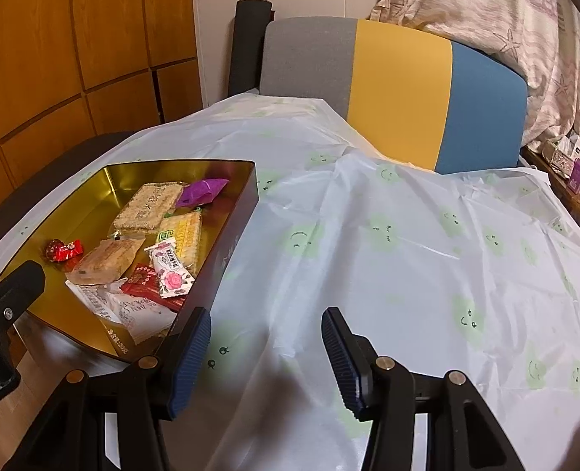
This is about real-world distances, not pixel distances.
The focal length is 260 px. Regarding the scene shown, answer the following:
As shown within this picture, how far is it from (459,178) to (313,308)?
35.16 inches

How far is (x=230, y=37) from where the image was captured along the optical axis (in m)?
1.048

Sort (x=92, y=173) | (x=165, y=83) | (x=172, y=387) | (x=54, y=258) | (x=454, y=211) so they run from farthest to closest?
(x=165, y=83) > (x=92, y=173) > (x=454, y=211) > (x=54, y=258) > (x=172, y=387)

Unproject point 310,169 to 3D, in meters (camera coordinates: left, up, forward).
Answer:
(-0.033, 0.104, 0.396)

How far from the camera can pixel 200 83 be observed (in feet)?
4.155

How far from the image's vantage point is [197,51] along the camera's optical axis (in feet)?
3.683

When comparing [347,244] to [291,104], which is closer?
[347,244]

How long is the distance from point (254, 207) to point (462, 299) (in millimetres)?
274

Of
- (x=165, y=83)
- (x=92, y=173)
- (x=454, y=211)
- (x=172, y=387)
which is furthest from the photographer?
(x=165, y=83)

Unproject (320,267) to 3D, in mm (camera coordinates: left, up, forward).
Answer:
(-31, -33, 263)

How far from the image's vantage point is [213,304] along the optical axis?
221mm

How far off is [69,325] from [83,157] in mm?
563

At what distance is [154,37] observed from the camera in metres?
0.811

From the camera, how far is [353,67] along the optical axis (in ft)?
2.602

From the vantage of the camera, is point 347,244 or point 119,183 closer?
point 347,244

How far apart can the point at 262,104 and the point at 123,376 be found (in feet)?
2.733

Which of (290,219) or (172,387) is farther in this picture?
(290,219)

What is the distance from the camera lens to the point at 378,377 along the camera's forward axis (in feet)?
0.231

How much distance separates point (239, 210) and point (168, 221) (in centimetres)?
8.6

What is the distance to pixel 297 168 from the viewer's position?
40.2 cm

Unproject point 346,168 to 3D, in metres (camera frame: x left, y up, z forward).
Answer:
(-0.091, 0.106, 0.399)

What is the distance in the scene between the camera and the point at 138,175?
0.358 metres

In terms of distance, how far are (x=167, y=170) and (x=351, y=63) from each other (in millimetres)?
813
